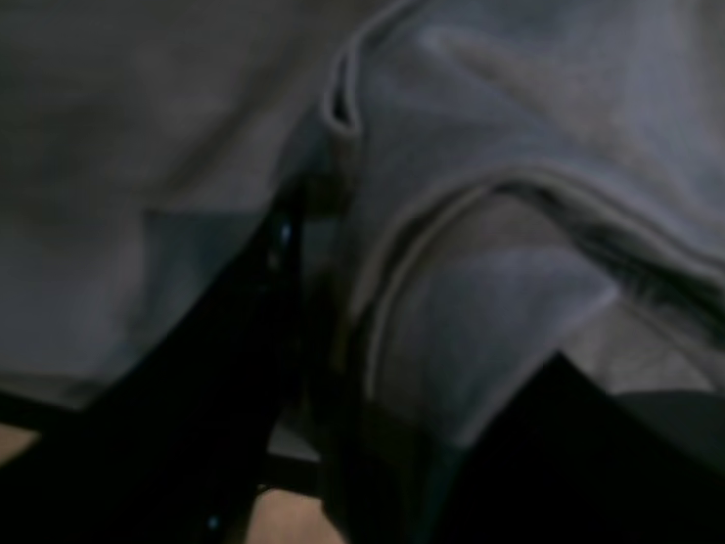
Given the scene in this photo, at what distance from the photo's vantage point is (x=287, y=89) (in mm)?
159

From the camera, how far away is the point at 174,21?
15.4 cm

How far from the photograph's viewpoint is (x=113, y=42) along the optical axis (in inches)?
6.06

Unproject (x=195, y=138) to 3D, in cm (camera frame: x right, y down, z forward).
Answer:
(-5.1, -4.1, 16.1)

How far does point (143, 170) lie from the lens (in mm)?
163

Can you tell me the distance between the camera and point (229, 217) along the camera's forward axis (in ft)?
0.54

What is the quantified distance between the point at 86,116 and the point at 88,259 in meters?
0.04

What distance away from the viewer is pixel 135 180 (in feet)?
0.54

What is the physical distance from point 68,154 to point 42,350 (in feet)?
0.21

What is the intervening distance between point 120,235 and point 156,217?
1.2cm

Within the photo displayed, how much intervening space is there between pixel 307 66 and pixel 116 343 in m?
0.11

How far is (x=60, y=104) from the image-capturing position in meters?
0.16

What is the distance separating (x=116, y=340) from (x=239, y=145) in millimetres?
74

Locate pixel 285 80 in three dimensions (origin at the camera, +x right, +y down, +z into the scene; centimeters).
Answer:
(-2.3, -5.7, 15.9)

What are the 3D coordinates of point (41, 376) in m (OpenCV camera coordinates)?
(-0.105, 0.034, 0.174)

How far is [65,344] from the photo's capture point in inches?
6.79

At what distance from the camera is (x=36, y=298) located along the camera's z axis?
0.17 meters
